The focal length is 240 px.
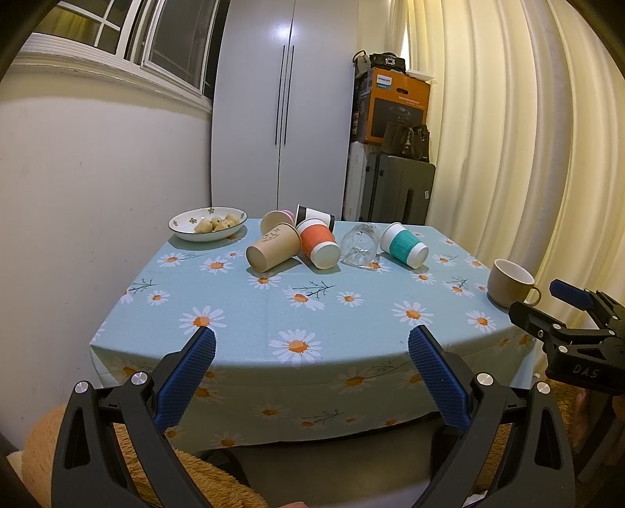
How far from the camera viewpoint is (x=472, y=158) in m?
1.017

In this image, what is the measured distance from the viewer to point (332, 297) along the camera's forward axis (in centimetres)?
37.3

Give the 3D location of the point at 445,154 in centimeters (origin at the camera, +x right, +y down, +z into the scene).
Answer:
(79.4, -64.7, 119.3)

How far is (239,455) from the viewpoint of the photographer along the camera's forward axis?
0.440m

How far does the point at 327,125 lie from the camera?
154.3 centimetres

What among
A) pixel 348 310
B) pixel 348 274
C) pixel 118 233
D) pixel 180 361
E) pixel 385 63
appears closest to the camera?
pixel 180 361

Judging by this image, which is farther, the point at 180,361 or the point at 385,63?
the point at 385,63

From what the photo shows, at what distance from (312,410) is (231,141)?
5.603 feet

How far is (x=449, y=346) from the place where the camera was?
11.30 inches

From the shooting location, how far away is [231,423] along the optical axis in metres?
0.293

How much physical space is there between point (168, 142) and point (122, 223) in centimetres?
51.9

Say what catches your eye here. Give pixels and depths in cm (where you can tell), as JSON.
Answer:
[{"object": "blue daisy cloth", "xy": [313, 313], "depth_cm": 33.7}, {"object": "tan mug", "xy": [510, 283], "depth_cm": 33.1}, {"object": "brown paper cup", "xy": [274, 250], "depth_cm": 41.0}, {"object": "orange cup", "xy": [318, 244], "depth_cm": 42.9}, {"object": "black-and-white cup", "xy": [315, 215]}, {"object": "pink cup", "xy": [275, 219]}]

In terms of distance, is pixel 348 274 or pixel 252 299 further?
pixel 348 274

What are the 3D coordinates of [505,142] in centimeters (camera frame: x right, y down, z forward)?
(89.3, -55.5, 75.6)

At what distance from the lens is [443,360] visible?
0.260ft

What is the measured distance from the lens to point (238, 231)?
587 mm

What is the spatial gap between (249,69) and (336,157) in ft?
3.104

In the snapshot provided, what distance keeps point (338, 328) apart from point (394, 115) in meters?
1.517
